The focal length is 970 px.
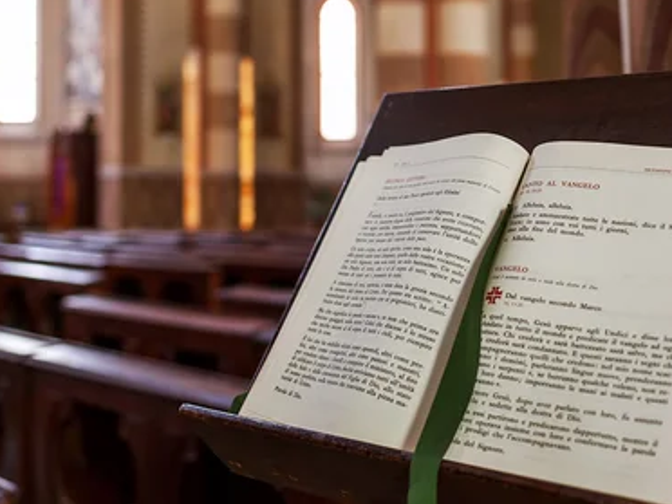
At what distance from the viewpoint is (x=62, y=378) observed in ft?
7.18

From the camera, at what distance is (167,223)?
12940 millimetres

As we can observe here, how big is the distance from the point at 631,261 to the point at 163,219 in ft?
40.6

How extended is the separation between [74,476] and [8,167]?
1635cm

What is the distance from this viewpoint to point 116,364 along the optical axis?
6.97 ft

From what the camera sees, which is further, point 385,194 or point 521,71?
point 521,71

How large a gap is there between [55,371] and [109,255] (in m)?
3.31

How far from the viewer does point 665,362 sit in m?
0.78

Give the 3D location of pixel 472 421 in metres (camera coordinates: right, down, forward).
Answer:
(0.12, 0.15, 0.85)

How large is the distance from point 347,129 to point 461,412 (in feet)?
53.8

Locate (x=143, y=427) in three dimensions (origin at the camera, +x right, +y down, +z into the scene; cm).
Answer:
(-39, 36, 198)

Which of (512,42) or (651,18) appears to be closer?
(651,18)

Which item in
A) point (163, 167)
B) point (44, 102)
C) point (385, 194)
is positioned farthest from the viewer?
point (44, 102)

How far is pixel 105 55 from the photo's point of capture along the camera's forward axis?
12900mm

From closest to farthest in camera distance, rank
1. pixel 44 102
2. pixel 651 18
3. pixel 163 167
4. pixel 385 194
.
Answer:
pixel 385 194 < pixel 651 18 < pixel 163 167 < pixel 44 102

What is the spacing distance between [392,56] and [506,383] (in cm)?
919

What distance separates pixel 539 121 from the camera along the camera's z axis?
1020 millimetres

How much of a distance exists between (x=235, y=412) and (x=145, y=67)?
12352 millimetres

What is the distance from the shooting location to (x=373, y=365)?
3.04 ft

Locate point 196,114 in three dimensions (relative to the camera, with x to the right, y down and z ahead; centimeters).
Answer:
(-184, -180, 1277)

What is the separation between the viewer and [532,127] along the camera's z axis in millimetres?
1022

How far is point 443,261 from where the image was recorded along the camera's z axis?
94cm
